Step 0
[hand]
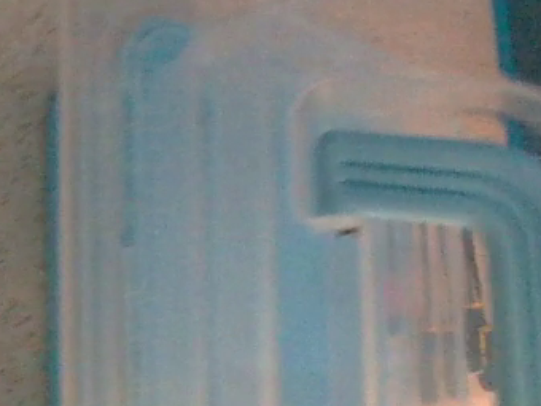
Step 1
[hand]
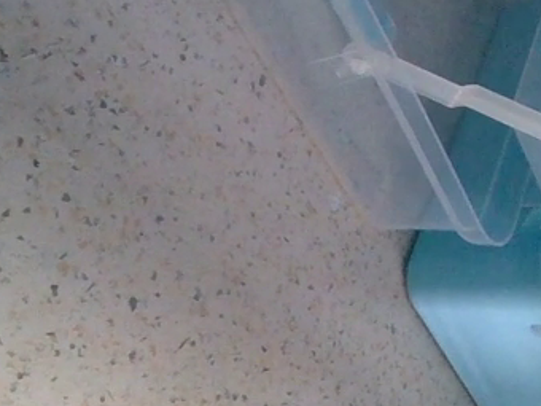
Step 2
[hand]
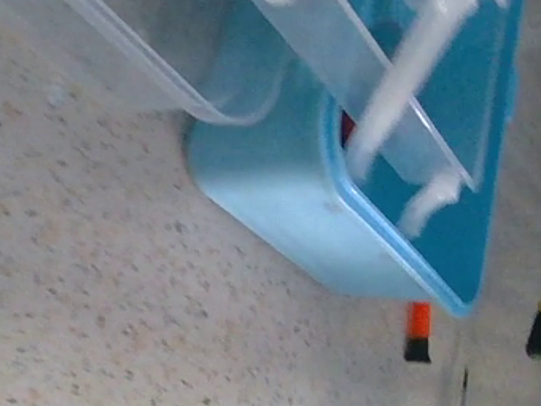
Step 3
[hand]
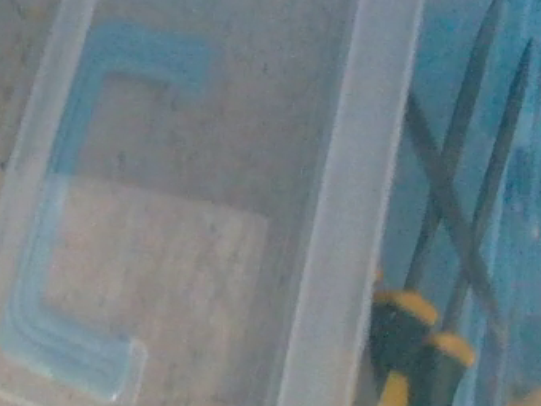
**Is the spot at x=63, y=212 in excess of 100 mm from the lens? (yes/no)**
Yes

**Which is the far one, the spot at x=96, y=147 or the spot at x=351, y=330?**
spot at x=96, y=147

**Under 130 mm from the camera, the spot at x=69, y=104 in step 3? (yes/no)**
No

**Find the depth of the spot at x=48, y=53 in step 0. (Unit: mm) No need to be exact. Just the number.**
273

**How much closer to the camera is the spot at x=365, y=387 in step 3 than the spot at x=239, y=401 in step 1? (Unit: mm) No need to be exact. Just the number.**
57

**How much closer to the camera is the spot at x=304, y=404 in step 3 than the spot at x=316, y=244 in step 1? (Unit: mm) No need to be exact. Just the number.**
145

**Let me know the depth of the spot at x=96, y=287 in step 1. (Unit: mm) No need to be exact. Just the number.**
176

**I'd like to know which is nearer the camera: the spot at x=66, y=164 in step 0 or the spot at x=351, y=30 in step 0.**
spot at x=66, y=164 in step 0

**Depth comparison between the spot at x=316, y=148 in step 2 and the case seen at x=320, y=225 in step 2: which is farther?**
case seen at x=320, y=225 in step 2

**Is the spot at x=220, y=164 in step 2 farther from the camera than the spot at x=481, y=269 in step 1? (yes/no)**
No

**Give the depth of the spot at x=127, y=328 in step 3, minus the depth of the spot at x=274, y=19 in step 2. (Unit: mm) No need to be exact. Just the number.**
43

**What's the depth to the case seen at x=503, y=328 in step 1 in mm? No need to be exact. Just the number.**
289

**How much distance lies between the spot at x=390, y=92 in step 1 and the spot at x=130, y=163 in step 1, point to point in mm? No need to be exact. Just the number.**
91

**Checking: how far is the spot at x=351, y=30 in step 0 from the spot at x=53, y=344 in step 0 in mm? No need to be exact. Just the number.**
321

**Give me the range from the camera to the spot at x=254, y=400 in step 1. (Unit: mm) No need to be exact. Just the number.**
222

